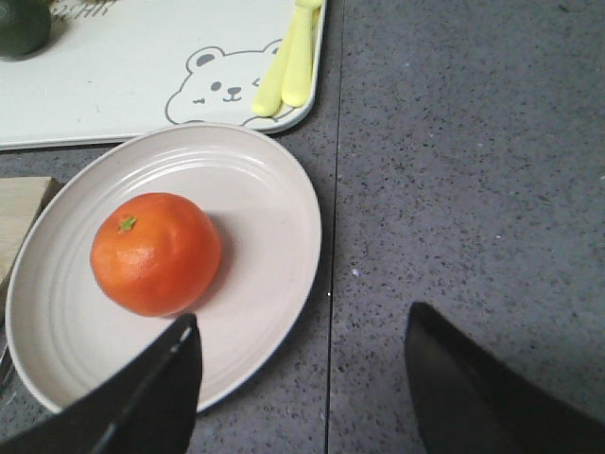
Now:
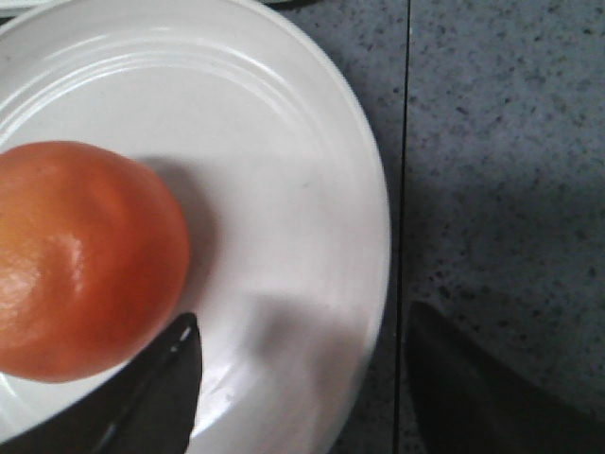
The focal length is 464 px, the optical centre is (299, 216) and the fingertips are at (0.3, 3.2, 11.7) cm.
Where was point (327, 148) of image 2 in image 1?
[293, 201]
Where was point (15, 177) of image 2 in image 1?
[145, 204]
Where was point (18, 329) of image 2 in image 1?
[146, 267]
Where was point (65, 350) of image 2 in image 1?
[164, 283]
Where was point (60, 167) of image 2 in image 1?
[165, 201]
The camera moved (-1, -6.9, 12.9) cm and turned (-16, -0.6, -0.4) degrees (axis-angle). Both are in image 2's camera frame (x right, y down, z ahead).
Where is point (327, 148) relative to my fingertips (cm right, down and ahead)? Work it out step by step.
Same point in image 1: (293, 201)
Lens distortion: small
With the camera's turn undone = (293, 201) rotated by (16, 0.6, 0.4) degrees = (298, 67)
Shift in y = 67 - 148 = -81 px
Pixels from centre = 67 - 216 = -149 px
Depth = (focal length * move down - pixels from centre * move ahead) / shift = (464 * (-6.9) - (-149) * 12.9) / (-81) = (-3201.6 - (-1922.1)) / (-81) = -1279.5 / (-81) = 15.8 cm
Right of the camera = (x - centre x) * depth / focal length = (327 - 299) * 15.8 / 464 = 1.0 cm
Down from the camera = (y - centre y) * depth / focal length = (148 - 216) * 15.8 / 464 = -2.3 cm
From the fingertips = (right, down, depth) - fingertips = (1.0, -2.3, 15.8) - (0.3, 3.2, 11.7) = (0.7, -5.5, 4.1) cm
Between the fingers? no
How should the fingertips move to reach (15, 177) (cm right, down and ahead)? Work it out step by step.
Same point in image 1: (145, 204)
Lens distortion: small
With the camera's turn undone = (145, 204) rotated by (16, 0.6, 0.4) degrees = (144, 69)
Shift in x = 144 - 15 = 129 px
Pixels from centre = 144 - 299 = -155 px
Depth = (focal length * move right - pixels from centre * move ahead) / shift = (464 * (-1) - (-155) * 12.9) / 129 = (-464 - (-1999.5)) / 129 = 1535.5 / 129 = 11.9 cm
Right of the camera = (x - centre x) * depth / focal length = (15 - 299) * 11.9 / 464 = -7.3 cm
Down from the camera = (y - centre y) * depth / focal length = (177 - 216) * 11.9 / 464 = -1.0 cm
From the fingertips = (right, down, depth) - fingertips = (-7.3, -1.0, 11.9) - (0.3, 3.2, 11.7) = (-7.6, -4.2, 0.2) cm
Between the fingers? no
